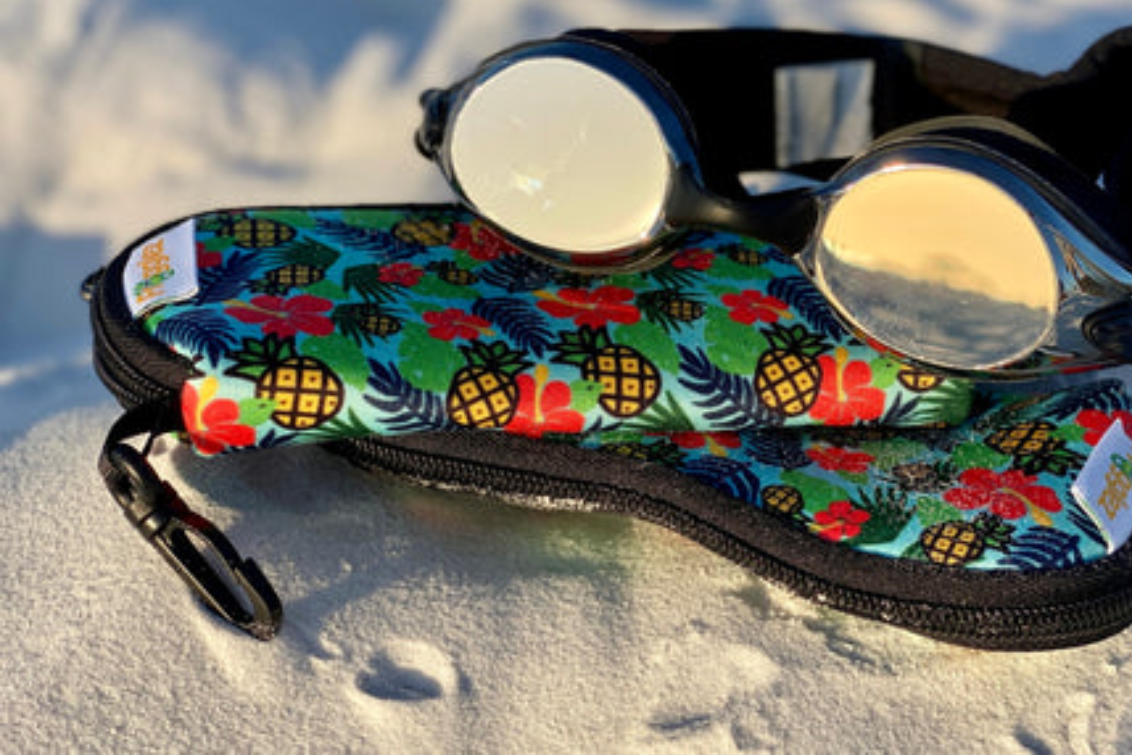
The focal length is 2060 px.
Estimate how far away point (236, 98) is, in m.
0.535
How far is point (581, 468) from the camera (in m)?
0.394
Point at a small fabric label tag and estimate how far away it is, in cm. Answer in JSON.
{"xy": [1114, 484], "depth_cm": 38.7}
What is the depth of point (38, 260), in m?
0.493
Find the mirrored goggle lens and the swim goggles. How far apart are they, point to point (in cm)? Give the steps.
Mirrored goggle lens: at (938, 267), depth ≈ 37.0 cm
Swim goggles: at (909, 194), depth ≈ 36.7 cm
Gap in the image plane ≈ 1.4 cm
Depth gap = 37.0 − 36.7 = 0.3 cm
Total distance = √(gap in the image plane² + depth gap²) = √(1.4² + 0.3²) = 1.4 cm
